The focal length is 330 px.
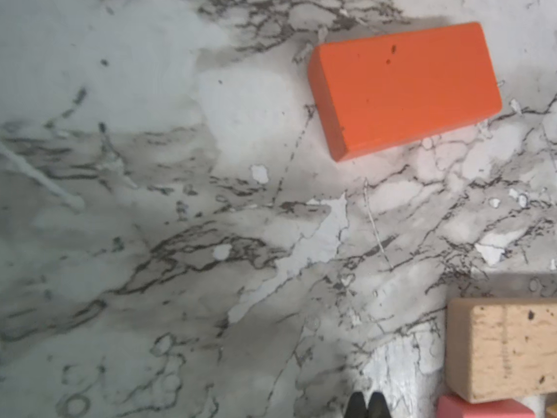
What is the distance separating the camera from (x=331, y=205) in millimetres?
105

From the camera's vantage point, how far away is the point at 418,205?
0.108 meters

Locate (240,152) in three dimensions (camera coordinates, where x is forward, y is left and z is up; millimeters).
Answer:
(104, 10, 15)

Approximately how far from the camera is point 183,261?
100 millimetres

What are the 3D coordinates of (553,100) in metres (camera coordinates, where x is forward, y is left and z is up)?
(0.118, -0.116, 0.044)

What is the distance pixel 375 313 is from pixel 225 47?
3.52 inches

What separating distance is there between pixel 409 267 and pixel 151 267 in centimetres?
7.8

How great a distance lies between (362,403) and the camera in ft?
0.268

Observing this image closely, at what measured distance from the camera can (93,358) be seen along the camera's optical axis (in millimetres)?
96

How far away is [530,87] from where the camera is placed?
0.117 m

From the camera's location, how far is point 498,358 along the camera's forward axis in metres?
0.091

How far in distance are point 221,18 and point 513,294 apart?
0.441ft

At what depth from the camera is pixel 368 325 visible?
0.337 ft

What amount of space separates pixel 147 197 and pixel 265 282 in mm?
38

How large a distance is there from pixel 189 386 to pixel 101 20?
0.309 feet

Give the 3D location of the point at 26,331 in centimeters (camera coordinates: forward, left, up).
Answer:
(9.6, 5.8, -2.8)

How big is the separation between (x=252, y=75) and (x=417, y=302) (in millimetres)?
87

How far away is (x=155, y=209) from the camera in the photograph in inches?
3.96
